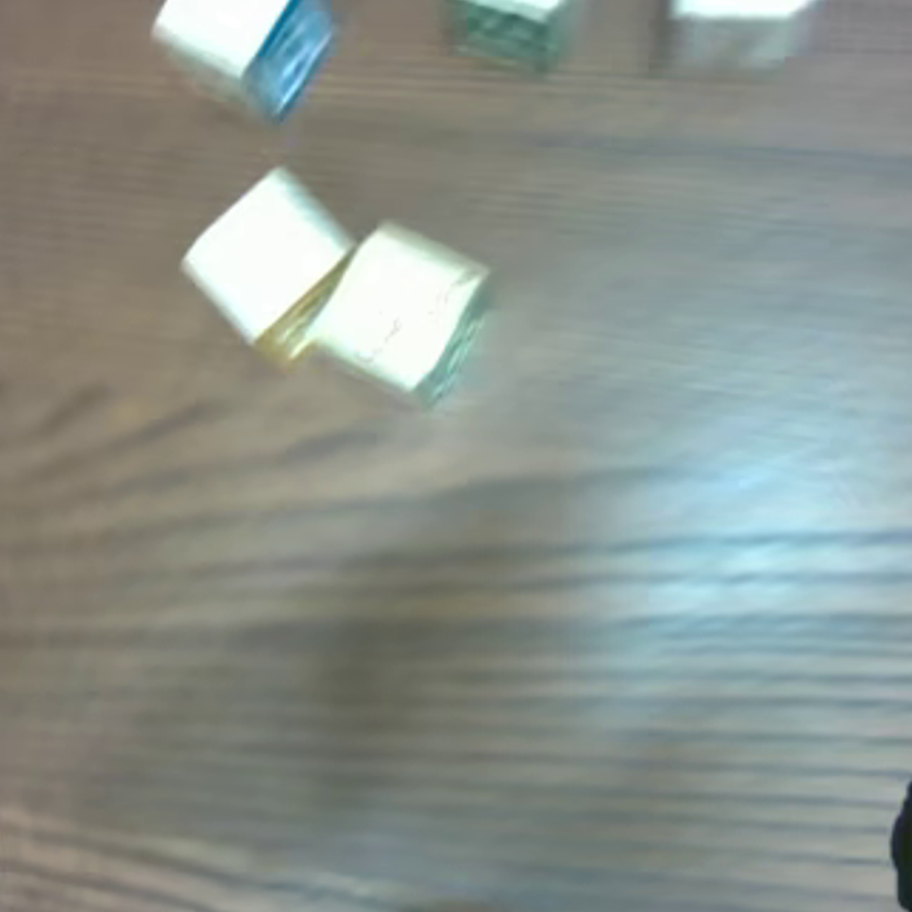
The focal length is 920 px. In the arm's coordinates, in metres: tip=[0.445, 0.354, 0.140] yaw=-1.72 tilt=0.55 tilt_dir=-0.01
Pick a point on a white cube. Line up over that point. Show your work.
White cube: pixel (740, 7)
Going straight down, the gripper lands at: (510, 671)
Offset right in the picture ≈ 0.058 m
Offset up in the picture ≈ 0.162 m
Picture right, in the arm's axes = (cos(yaw), sin(yaw)) = (cos(-1.72), sin(-1.72)) = (-0.149, -0.989)
Picture up, in the arm's axes = (-sin(yaw), cos(yaw)) = (0.989, -0.149)
Move = offset right × picture right + offset up × picture up = 0.058 × (-0.149, -0.989) + 0.162 × (0.989, -0.149) = (0.152, -0.082) m
Target = tip + move = (0.445, 0.354) + (0.152, -0.082) = (0.597, 0.272) m
Distance to move = √(0.152² + (-0.082)²) = 0.173 m
Already lined up (within 0.02 m)? 0.173 ≥ 0.02, so no
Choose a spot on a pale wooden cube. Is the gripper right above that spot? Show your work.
Pale wooden cube: pixel (270, 253)
Going straight down, the gripper lands at: (510, 671)
Offset right in the picture ≈ -0.058 m
Offset up in the picture ≈ 0.104 m
Picture right, in the arm's axes = (cos(yaw), sin(yaw)) = (cos(-1.72), sin(-1.72)) = (-0.149, -0.989)
Picture up, in the arm's axes = (-sin(yaw), cos(yaw)) = (0.989, -0.149)
Move = offset right × picture right + offset up × picture up = -0.058 × (-0.149, -0.989) + 0.104 × (0.989, -0.149) = (0.111, 0.042) m
Target = tip + move = (0.445, 0.354) + (0.111, 0.042) = (0.556, 0.396) m
Distance to move = √(0.111² + 0.042²) = 0.119 m
Lined up (within 0.02 m)? 0.119 ≥ 0.02, so no
